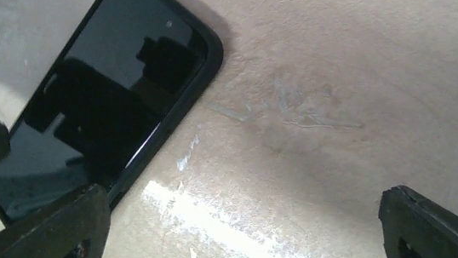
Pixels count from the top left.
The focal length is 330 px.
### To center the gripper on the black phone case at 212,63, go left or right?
Left.

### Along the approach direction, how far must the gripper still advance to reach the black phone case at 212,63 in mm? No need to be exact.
69 millimetres.

